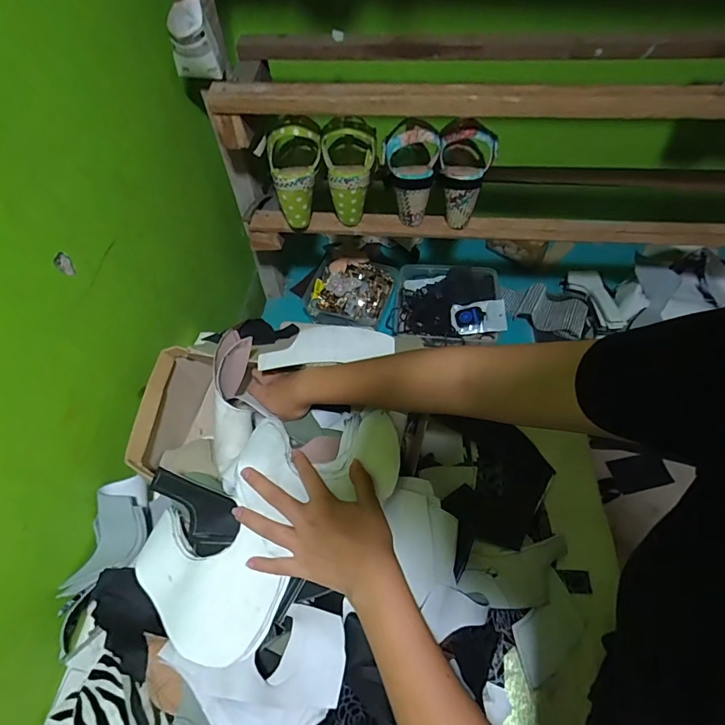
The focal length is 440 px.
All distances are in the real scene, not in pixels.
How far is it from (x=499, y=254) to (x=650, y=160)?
32.8 cm

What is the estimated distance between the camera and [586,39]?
61.7 centimetres

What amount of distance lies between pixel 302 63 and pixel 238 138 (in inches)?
7.49

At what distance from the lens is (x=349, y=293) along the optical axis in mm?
868

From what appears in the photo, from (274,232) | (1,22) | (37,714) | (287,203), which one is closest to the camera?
(1,22)

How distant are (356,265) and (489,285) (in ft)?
0.90

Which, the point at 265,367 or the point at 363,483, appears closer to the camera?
the point at 363,483

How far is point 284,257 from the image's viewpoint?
1.06 meters

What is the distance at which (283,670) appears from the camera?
16.09 inches

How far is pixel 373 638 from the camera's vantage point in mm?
337

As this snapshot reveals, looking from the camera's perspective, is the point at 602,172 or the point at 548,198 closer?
the point at 602,172

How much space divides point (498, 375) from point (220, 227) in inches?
24.50

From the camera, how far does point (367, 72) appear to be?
710mm

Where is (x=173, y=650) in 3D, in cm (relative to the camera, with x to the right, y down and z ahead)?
(-17.0, 26.0, 39.3)

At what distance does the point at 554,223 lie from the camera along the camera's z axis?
0.68m

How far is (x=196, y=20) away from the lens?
0.55 m

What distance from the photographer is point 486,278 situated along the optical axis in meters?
0.88

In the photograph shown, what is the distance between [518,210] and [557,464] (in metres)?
0.68

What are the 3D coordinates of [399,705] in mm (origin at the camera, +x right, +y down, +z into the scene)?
(26, 242, 308)

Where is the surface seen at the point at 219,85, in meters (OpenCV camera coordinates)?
(-0.190, -0.369, 0.580)

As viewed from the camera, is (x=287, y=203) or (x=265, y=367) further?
(x=287, y=203)

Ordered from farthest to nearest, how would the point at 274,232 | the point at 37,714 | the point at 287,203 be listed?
the point at 274,232 → the point at 287,203 → the point at 37,714

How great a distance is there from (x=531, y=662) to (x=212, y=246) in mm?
757
